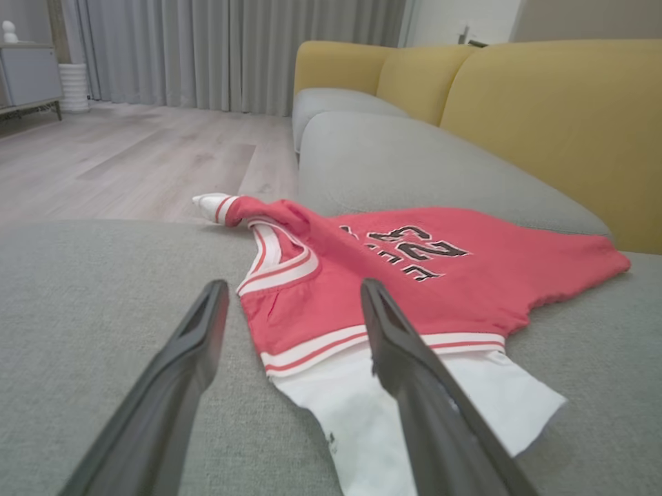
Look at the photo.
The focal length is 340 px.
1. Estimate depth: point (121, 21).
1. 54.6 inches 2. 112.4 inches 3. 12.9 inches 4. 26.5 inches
2. 112.4 inches
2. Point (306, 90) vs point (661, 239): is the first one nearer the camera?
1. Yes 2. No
2. No
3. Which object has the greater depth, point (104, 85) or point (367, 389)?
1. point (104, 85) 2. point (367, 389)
1. point (104, 85)
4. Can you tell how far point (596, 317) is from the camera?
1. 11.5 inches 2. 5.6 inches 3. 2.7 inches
1. 11.5 inches
